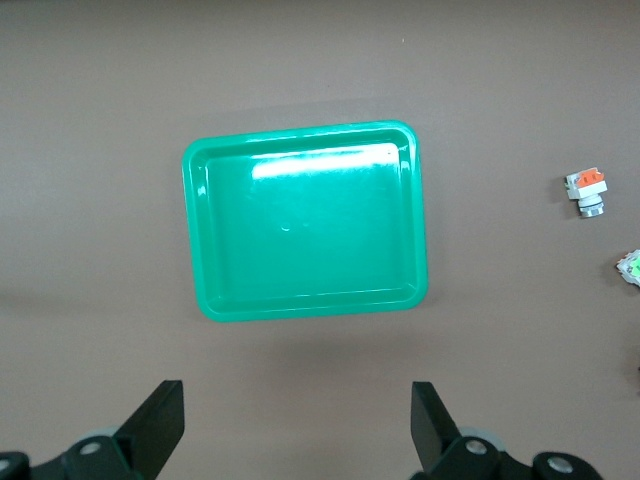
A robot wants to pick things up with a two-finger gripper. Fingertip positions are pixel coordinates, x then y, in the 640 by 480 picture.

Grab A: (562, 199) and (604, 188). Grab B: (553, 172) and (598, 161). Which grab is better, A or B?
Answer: A

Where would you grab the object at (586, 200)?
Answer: [[551, 186], [611, 186]]

